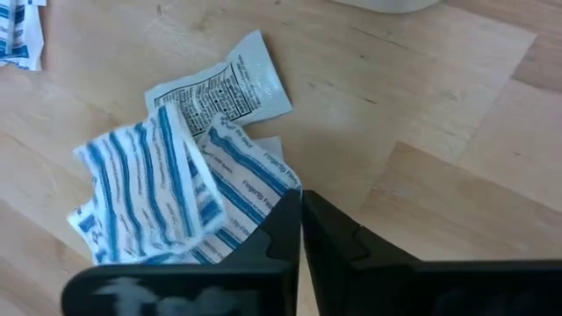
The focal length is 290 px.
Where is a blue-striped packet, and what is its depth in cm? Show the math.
Pixel: (137, 158)
Endpoints: (109, 132), (167, 256)
Apparent size = sqrt((167 - 109)**2 + (256 - 132)**2) = 137 px
Real size ~ 6.1 cm
Distance = focal length * real size / apparent size = 290 * 6.1 / 137 = 12.9 cm
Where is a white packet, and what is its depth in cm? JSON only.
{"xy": [234, 89], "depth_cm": 11.3}
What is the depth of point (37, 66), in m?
0.149
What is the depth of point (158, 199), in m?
0.124
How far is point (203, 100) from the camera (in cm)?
11.8
